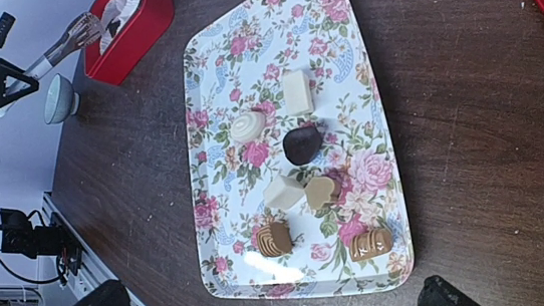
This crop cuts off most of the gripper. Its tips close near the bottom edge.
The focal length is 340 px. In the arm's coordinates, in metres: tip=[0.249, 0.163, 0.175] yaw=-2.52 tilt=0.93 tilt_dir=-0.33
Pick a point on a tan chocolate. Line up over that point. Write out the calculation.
Tan chocolate: pixel (370, 244)
Where the gripper would land: (409, 253)
Gap right in the image ≈ -0.026 m
Gap up in the image ≈ 0.008 m
Image right, in the arm's axes = (cos(yaw), sin(yaw)) = (cos(-2.52), sin(-2.52)) = (-0.813, -0.582)
Image up, in the arm's axes = (-sin(yaw), cos(yaw)) = (0.582, -0.813)
Move = gap right × image right + gap up × image up = -0.026 × (-0.813, -0.582) + 0.008 × (0.582, -0.813) = (0.026, 0.009) m
Goal = tip + move = (0.249, 0.163) + (0.026, 0.009) = (0.275, 0.172) m
Length of the move = √(0.026² + 0.009²) = 0.028 m
Lined up to begin with (within 0.02 m)? 0.028 ≥ 0.02, so no
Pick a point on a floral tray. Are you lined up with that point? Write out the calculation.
Floral tray: pixel (295, 25)
Where the gripper would land: (409, 253)
Gap right in the image ≈ -0.087 m
Gap up in the image ≈ 0.209 m
Image right, in the arm's axes = (cos(yaw), sin(yaw)) = (cos(-2.52), sin(-2.52)) = (-0.813, -0.582)
Image up, in the arm's axes = (-sin(yaw), cos(yaw)) = (0.582, -0.813)
Move = gap right × image right + gap up × image up = -0.087 × (-0.813, -0.582) + 0.209 × (0.582, -0.813) = (0.192, -0.119) m
Goal = tip + move = (0.249, 0.163) + (0.192, -0.119) = (0.441, 0.044) m
Length of the move = √(0.192² + (-0.119)²) = 0.226 m
Lined up (within 0.02 m)? 0.226 ≥ 0.02, so no
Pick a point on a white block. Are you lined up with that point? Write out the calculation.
White block: pixel (297, 95)
Where the gripper would land: (409, 253)
Gap right in the image ≈ -0.081 m
Gap up in the image ≈ 0.129 m
Image right, in the arm's axes = (cos(yaw), sin(yaw)) = (cos(-2.52), sin(-2.52)) = (-0.813, -0.582)
Image up, in the arm's axes = (-sin(yaw), cos(yaw)) = (0.582, -0.813)
Move = gap right × image right + gap up × image up = -0.081 × (-0.813, -0.582) + 0.129 × (0.582, -0.813) = (0.141, -0.058) m
Goal = tip + move = (0.249, 0.163) + (0.141, -0.058) = (0.390, 0.105) m
Length of the move = √(0.141² + (-0.058)²) = 0.152 m
Lined up (within 0.02 m)? 0.152 ≥ 0.02, so no
